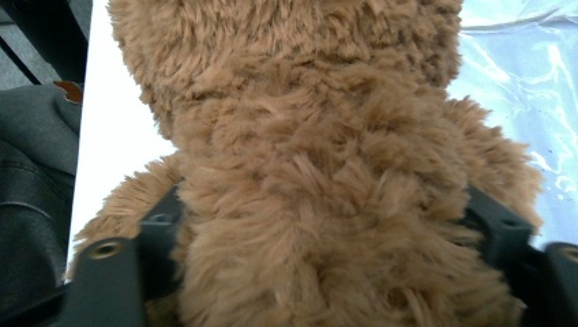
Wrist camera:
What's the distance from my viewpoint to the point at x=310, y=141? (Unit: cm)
7.3 cm from the camera.

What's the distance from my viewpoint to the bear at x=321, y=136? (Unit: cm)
7.4 cm from the camera.

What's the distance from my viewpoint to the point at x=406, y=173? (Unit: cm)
7.2 cm from the camera.

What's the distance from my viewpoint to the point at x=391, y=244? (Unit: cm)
6.5 cm from the camera.

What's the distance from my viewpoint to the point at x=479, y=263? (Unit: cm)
6.6 cm from the camera.

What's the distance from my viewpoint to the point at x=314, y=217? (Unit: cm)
6.7 cm from the camera.

